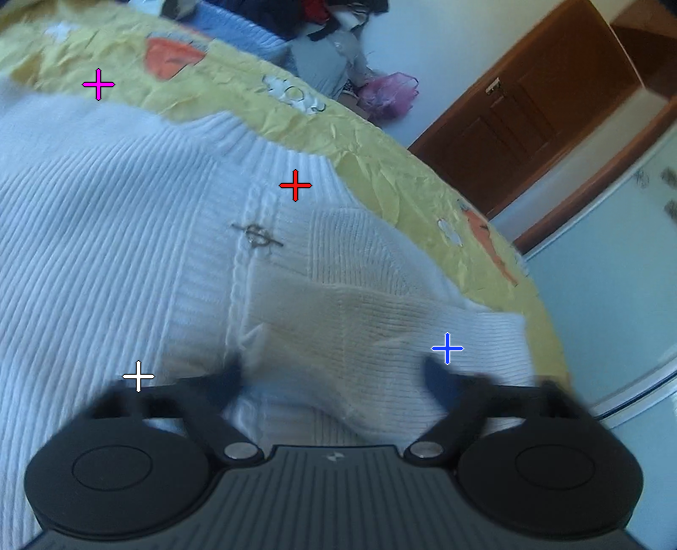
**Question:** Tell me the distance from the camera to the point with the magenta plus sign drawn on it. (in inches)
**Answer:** 6.9in.

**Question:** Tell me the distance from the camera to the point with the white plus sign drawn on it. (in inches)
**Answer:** Looks like 4.0in.

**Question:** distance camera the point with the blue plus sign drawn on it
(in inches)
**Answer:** Close to 8.9in.

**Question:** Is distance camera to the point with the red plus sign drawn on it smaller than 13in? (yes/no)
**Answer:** yes

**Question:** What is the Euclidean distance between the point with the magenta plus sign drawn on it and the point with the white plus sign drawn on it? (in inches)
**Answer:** roughly 10.0in

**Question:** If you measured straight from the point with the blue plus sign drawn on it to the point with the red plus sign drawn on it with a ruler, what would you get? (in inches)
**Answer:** About 6.8in apart.

